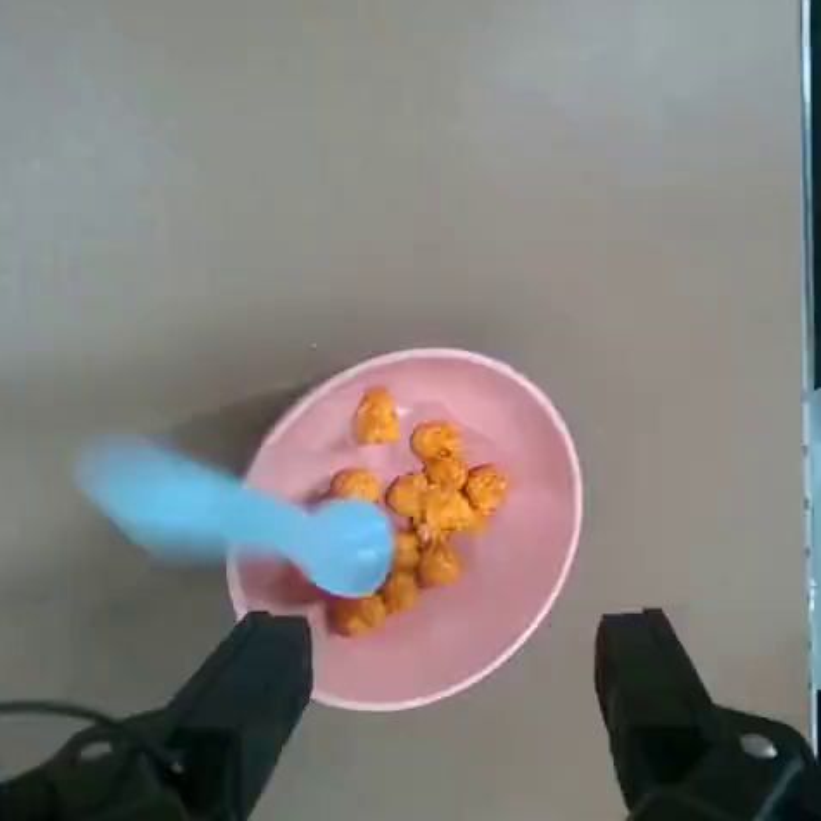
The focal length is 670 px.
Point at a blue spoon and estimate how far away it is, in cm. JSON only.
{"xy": [232, 517], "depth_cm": 21.0}
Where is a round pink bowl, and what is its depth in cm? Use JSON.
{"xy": [439, 647], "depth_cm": 27.0}
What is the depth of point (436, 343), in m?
0.291
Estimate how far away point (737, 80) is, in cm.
35.6
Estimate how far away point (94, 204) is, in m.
0.217
